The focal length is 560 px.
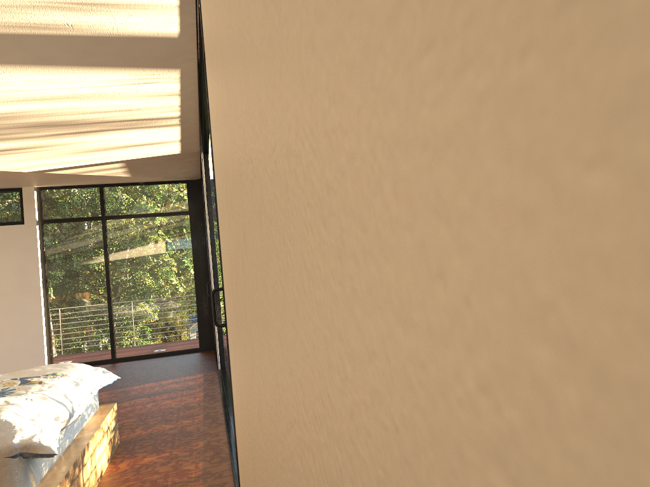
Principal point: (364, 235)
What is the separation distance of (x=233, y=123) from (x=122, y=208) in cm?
792

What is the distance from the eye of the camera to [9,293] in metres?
7.33

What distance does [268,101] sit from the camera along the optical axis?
1.16 feet

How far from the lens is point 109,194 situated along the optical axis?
785cm

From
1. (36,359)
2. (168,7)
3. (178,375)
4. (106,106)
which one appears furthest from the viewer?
(36,359)

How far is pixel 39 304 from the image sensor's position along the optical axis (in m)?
7.42

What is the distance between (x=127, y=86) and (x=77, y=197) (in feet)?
14.9

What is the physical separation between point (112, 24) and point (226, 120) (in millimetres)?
2604

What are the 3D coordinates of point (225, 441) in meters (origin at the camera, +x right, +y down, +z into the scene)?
(-0.88, 1.31, 3.56)

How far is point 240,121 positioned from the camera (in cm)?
56

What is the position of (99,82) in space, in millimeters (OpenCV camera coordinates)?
(-1732, -1002, 3670)

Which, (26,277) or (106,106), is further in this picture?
(26,277)

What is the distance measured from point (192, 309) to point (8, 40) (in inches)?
222

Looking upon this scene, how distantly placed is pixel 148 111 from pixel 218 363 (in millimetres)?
3000

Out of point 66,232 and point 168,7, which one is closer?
point 168,7

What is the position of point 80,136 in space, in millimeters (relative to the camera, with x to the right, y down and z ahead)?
(-2397, -834, 4747)

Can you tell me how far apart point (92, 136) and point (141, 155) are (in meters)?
1.07

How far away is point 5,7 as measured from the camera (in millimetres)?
2543

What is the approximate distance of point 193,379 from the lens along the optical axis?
231 inches

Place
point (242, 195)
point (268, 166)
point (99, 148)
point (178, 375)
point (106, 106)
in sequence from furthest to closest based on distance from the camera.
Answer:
1. point (178, 375)
2. point (99, 148)
3. point (106, 106)
4. point (242, 195)
5. point (268, 166)

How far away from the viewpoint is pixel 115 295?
778 cm

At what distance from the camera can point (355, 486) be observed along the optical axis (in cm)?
20
